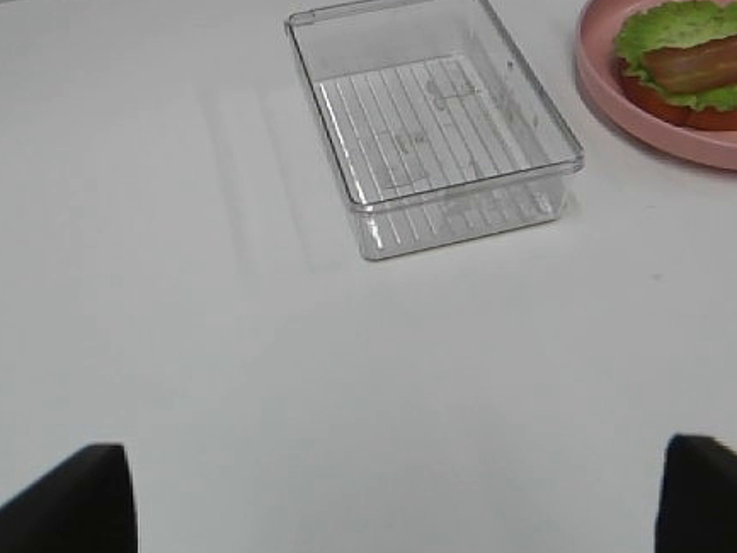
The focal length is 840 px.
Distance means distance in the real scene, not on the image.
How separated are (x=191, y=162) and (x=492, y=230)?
19.6cm

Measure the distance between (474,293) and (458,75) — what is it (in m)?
0.195

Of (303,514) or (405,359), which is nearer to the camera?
(303,514)

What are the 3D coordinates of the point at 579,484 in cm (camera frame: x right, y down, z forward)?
(9.6, 9.5, 38.1)

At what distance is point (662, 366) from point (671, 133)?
15.5 cm

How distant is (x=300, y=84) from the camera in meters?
0.582

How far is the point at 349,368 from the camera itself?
42.7 cm

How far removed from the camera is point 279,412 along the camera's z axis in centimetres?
41.2

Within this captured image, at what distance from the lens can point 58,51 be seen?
61.5 centimetres

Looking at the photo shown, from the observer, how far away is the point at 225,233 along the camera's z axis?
49.2 centimetres

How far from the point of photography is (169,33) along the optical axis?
626mm

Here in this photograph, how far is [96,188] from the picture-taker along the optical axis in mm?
520

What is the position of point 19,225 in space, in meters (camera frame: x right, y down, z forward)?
(-0.204, -0.030, 0.502)

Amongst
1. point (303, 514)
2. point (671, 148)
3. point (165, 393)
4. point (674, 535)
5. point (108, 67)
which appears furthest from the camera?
point (108, 67)

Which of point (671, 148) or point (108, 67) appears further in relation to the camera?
point (108, 67)

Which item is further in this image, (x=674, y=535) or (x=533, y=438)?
(x=533, y=438)

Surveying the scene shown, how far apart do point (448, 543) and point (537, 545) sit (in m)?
0.038

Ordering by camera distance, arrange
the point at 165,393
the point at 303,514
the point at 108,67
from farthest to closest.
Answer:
the point at 108,67 > the point at 165,393 > the point at 303,514

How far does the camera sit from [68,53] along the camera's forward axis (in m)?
0.613

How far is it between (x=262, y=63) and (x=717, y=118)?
306 millimetres

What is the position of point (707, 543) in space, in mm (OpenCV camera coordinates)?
(42, 33, 104)

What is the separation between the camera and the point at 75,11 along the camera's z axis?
64.9 centimetres

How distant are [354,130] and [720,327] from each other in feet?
0.837
